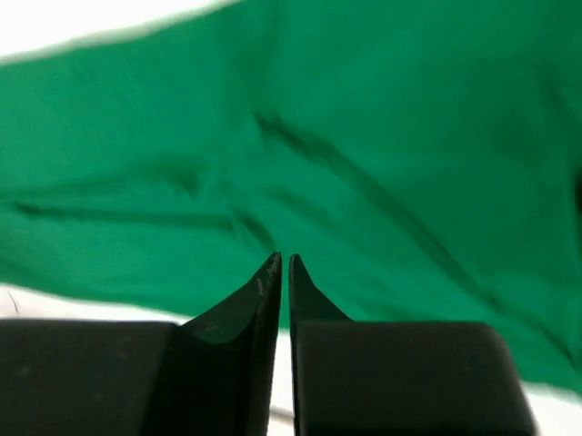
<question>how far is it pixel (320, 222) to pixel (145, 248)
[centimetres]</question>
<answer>~15 centimeters</answer>
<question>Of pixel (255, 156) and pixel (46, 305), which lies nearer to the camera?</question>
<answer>Pixel (255, 156)</answer>
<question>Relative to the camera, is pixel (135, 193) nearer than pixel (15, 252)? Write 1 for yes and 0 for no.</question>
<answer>1</answer>
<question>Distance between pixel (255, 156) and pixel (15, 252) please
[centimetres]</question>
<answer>~32 centimeters</answer>
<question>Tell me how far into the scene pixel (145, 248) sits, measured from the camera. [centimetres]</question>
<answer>~28 centimeters</answer>
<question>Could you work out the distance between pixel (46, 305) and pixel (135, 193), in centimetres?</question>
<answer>~26 centimeters</answer>
